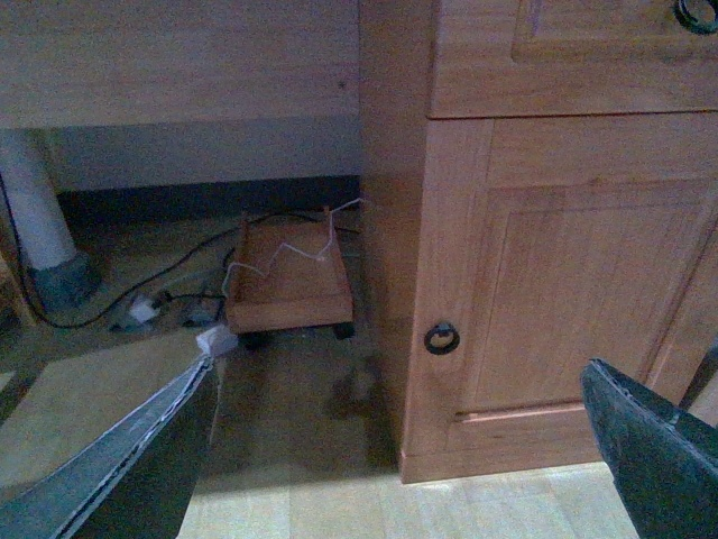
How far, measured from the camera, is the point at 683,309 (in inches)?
21.01

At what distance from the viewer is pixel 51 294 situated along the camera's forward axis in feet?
3.994

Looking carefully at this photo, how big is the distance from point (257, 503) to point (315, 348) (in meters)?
0.401

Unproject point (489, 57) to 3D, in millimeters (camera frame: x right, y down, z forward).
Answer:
(104, -174, 355)

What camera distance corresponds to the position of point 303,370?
0.958m

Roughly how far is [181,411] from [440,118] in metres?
0.348

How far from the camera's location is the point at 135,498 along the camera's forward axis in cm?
7.1

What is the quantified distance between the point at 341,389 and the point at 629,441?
33.00 inches

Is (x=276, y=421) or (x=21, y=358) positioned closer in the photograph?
(x=276, y=421)

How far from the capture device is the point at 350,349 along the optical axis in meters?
1.009

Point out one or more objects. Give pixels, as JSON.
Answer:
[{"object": "ring handle", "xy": [441, 336]}]

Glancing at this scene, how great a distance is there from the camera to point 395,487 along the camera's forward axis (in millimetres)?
683

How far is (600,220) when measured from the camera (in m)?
0.454

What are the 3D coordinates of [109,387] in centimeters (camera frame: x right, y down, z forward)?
(-55.1, 24.9, 97.7)

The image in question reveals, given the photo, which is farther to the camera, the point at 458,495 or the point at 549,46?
the point at 458,495

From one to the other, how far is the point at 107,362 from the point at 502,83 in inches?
42.00

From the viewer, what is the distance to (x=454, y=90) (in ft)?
1.195
